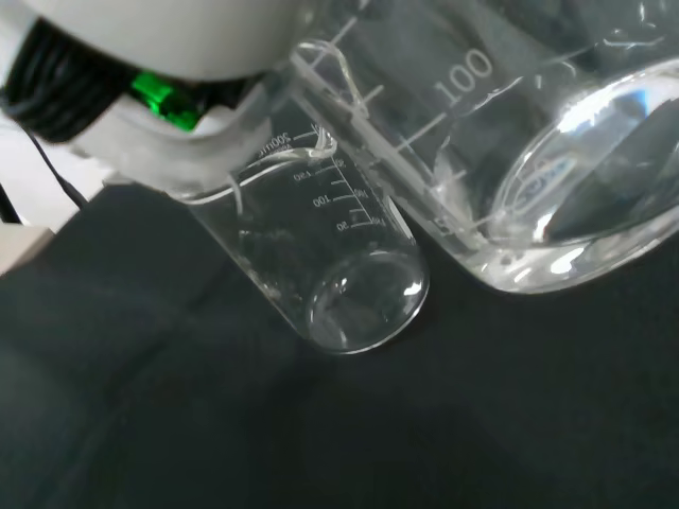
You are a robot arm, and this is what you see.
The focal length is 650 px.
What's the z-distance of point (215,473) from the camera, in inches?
9.9 in

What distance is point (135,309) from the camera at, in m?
0.369 m

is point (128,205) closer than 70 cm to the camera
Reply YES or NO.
YES

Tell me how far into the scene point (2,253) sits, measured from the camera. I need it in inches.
21.2 in

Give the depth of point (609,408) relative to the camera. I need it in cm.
19.5 cm

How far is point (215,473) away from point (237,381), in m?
0.043 m

